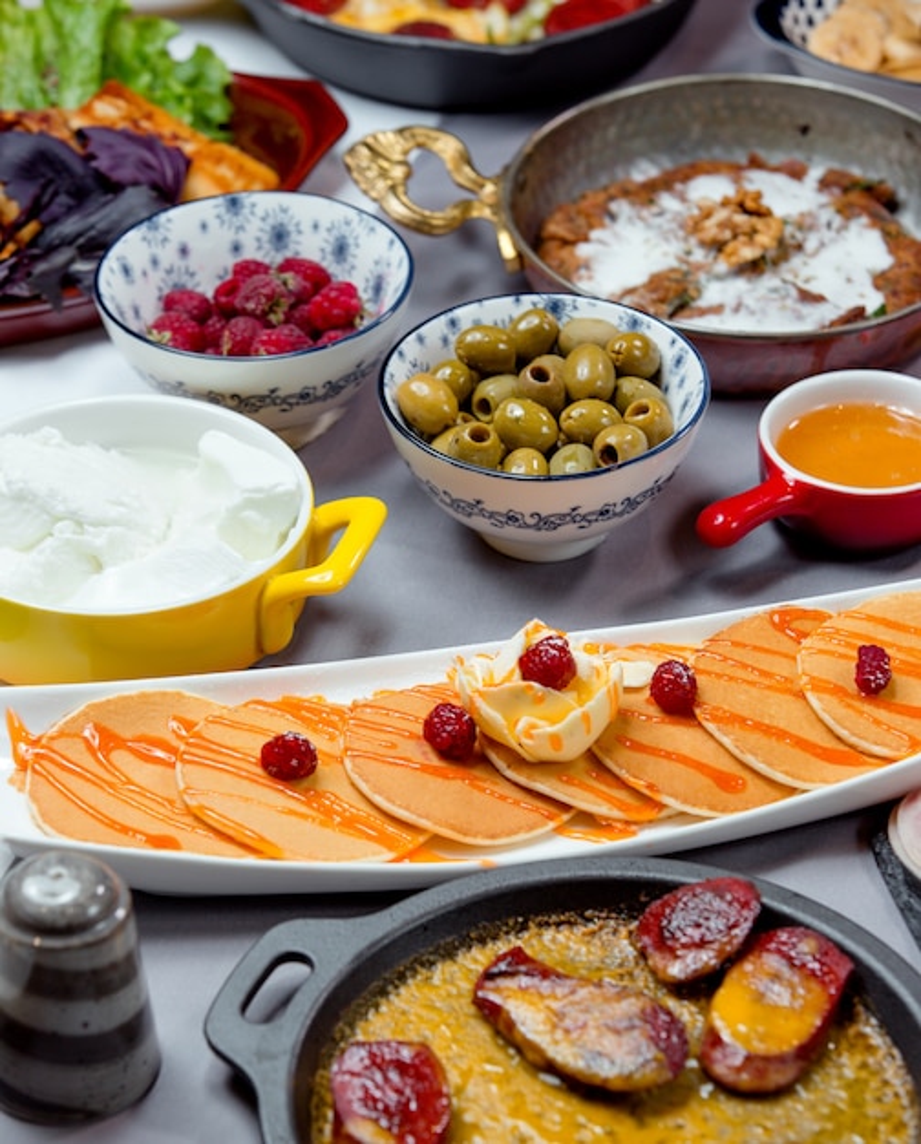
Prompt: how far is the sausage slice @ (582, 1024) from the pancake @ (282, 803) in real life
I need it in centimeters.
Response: About 11.9cm apart.

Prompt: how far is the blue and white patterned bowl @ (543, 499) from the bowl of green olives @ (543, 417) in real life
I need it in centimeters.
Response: About 3.6cm apart.

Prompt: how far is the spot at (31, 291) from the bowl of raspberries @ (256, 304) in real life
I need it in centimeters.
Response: About 11.1cm apart.

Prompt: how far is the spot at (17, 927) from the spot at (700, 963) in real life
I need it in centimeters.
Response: About 18.7cm apart.

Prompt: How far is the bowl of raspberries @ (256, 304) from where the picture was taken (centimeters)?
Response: Maybe 83.9cm.

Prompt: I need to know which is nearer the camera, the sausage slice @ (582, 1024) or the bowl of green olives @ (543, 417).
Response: The sausage slice.

